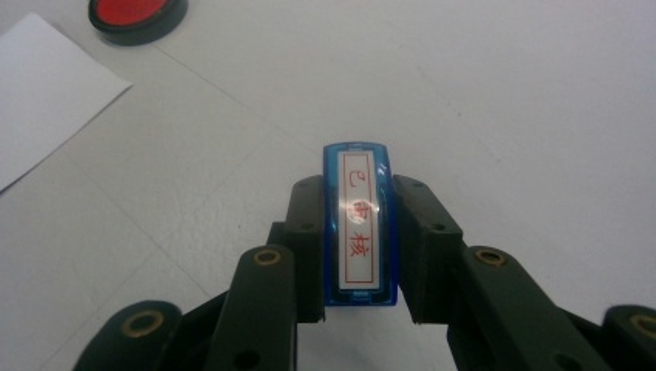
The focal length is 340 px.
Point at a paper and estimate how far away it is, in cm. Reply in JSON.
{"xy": [58, 87], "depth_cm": 22.6}
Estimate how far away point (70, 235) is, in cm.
18.2
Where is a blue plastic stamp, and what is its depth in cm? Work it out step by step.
Location: (361, 243)
Edges: (359, 142), (361, 305)
Size in pixels = √((361 − 359)² + (305 − 142)²) = 163 px
True size ≈ 4.4 cm
Distance from the camera = focal length × true size ÷ size in pixels = 340 × 4.4 ÷ 163 = 9.2 cm
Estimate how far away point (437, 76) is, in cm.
20.8
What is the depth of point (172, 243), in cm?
17.5
